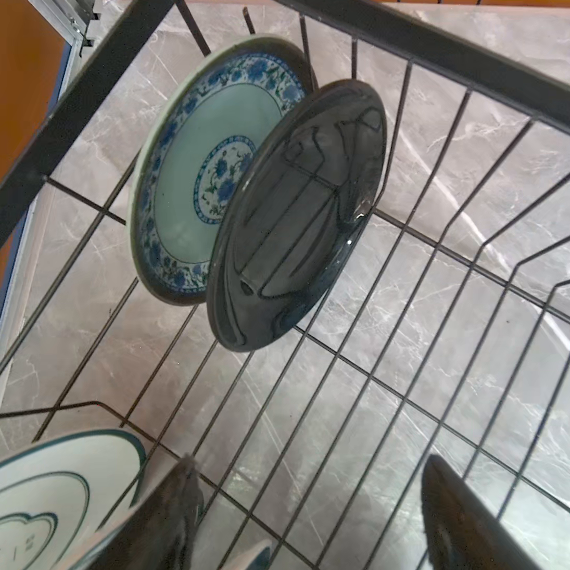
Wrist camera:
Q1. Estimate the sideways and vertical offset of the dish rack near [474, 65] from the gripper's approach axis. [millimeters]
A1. right by 63 millimeters, up by 95 millimeters

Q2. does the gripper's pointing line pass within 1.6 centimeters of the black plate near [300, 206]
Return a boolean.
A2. false

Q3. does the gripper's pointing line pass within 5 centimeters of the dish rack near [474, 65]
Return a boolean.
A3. false

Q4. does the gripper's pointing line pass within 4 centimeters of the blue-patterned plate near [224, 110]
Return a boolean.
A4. false

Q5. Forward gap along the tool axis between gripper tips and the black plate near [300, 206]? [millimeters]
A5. 122 millimeters

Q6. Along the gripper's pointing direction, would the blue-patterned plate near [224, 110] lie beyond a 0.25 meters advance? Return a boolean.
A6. false

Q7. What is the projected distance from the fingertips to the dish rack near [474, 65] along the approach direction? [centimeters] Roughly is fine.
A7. 9 centimeters

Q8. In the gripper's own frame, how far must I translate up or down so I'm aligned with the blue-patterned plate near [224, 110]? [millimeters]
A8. up by 79 millimeters

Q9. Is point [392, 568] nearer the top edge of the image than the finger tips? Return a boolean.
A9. false

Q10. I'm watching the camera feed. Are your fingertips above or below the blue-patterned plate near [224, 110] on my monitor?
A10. below

